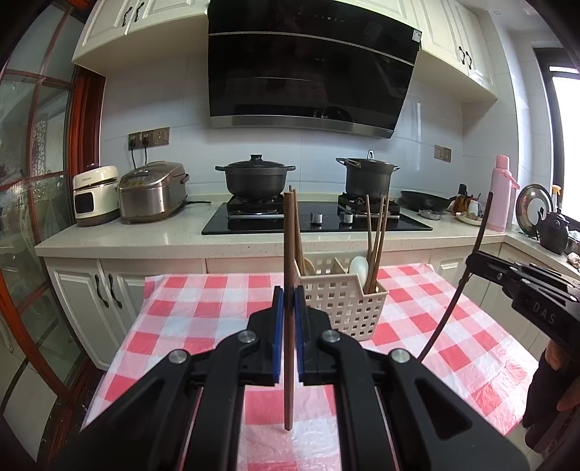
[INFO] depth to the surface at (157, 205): 71 cm.
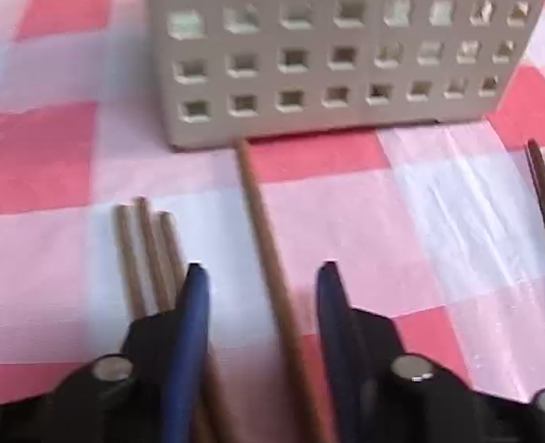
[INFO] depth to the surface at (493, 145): 19 cm.
